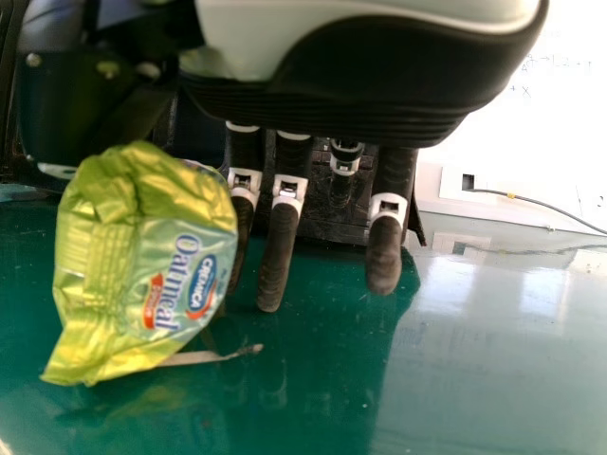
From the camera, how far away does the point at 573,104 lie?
602 millimetres

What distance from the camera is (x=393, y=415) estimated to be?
0.243ft

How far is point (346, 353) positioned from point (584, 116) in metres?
0.790

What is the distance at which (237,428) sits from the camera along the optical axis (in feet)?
0.214

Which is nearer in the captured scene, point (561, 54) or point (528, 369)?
point (528, 369)

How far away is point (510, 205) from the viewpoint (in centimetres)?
64.1

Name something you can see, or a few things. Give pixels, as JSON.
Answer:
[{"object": "packet", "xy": [143, 270]}]

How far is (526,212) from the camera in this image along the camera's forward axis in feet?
2.057

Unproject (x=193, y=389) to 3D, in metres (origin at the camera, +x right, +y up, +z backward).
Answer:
(-0.031, -0.047, -0.077)

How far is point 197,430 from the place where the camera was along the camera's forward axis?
62 millimetres

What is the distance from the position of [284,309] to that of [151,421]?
0.078 m

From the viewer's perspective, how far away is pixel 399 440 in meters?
0.064

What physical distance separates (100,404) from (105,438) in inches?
0.48

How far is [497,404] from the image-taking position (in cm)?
7.6

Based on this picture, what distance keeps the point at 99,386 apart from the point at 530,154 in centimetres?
77.4

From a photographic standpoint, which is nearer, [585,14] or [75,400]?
[75,400]

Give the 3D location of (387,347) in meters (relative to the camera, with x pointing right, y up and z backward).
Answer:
(0.024, -0.048, -0.111)
